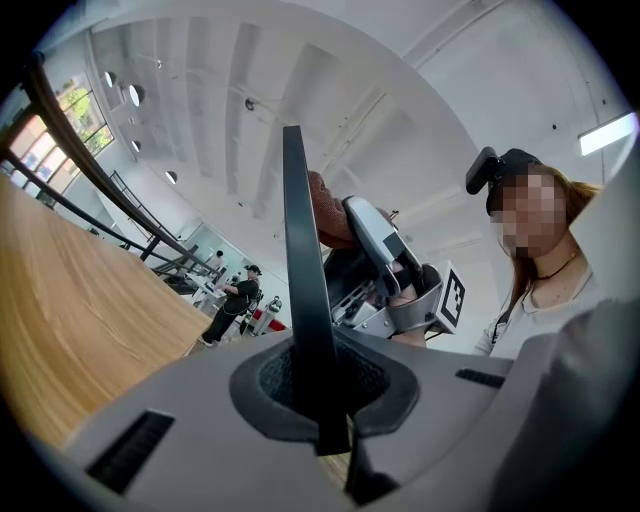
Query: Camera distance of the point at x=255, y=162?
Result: 3640 millimetres
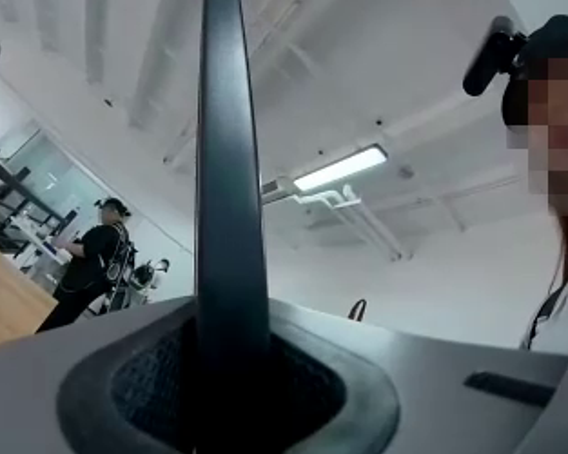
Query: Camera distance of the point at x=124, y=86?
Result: 4474 millimetres
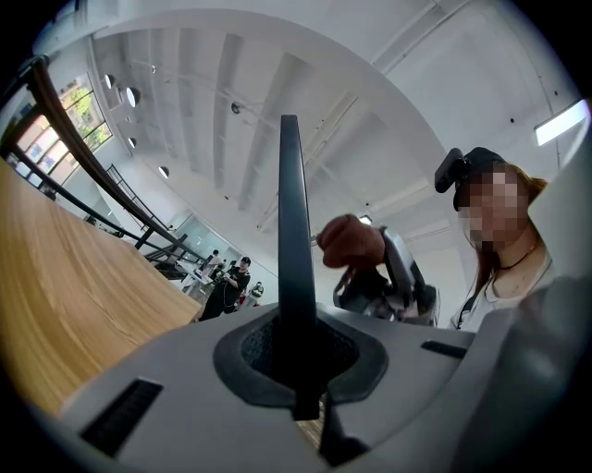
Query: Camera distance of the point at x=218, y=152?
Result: 4053 millimetres
